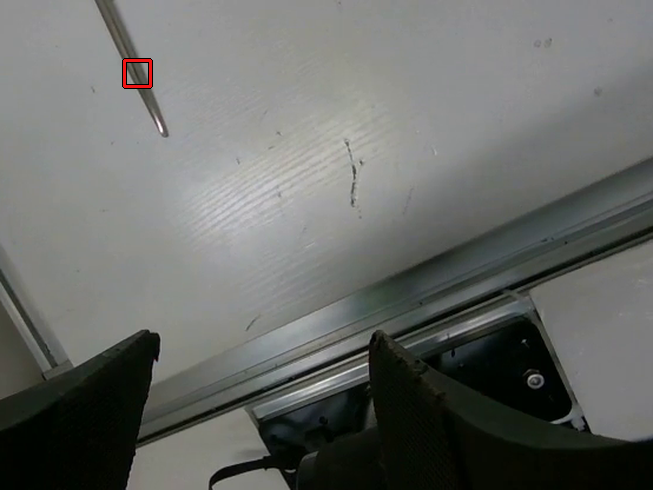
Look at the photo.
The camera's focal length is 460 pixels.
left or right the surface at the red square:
left
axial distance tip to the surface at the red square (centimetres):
21.9
